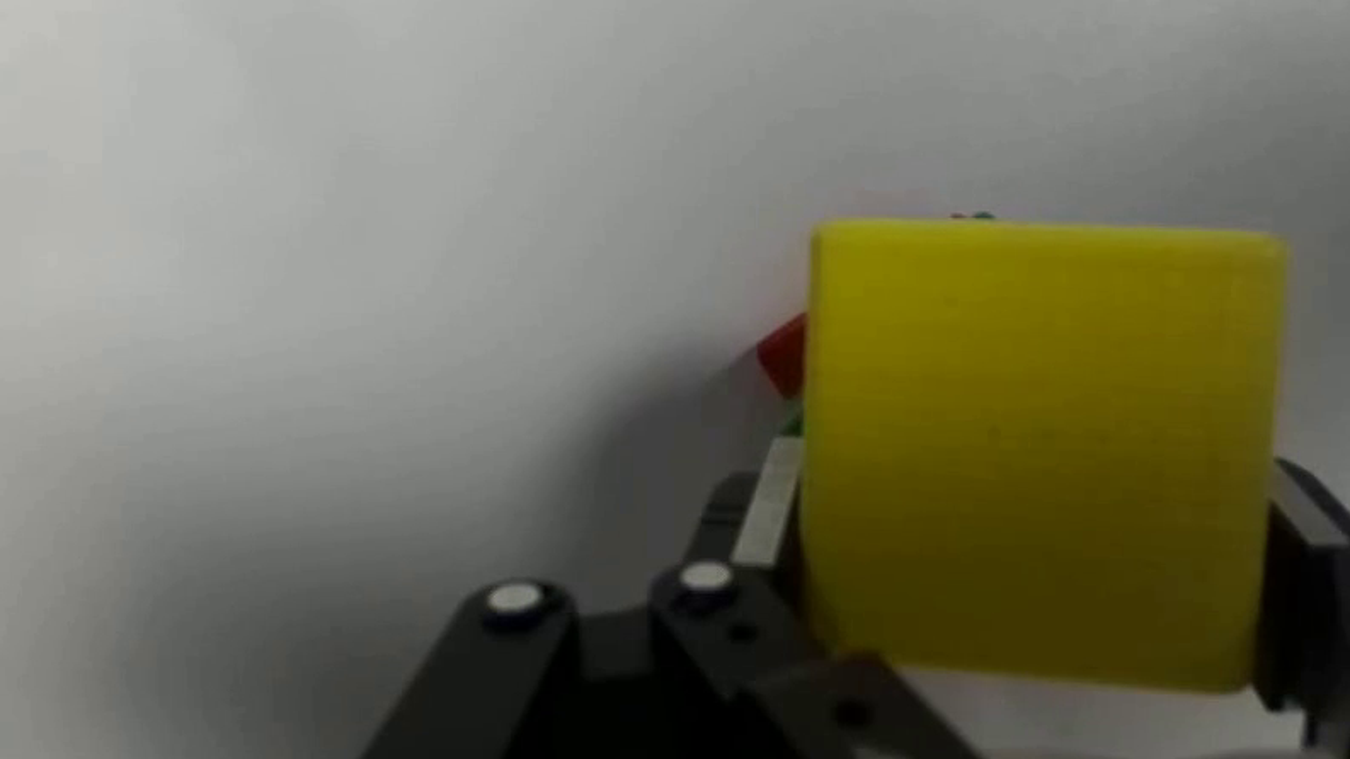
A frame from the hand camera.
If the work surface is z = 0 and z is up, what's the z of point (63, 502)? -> Its height is 0.000 m.
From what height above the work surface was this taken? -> The camera is at 0.278 m.
